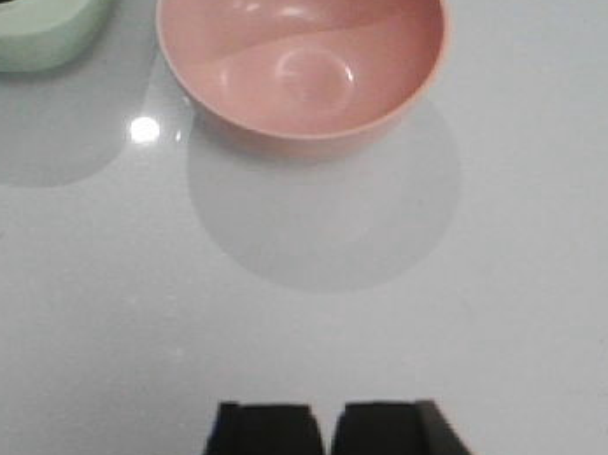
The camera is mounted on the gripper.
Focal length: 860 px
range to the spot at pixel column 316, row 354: 39 cm
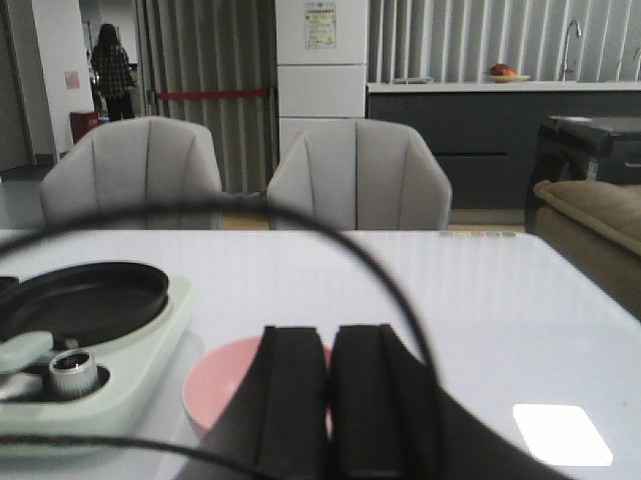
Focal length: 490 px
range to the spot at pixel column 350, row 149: 140 cm
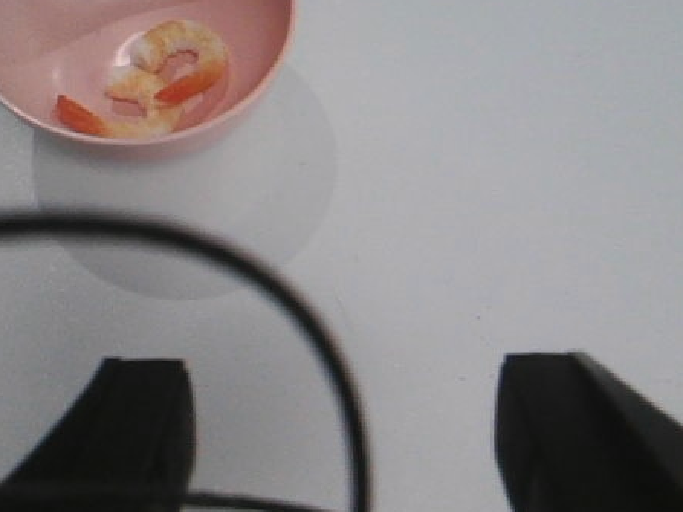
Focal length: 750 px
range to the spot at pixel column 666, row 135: 38 cm
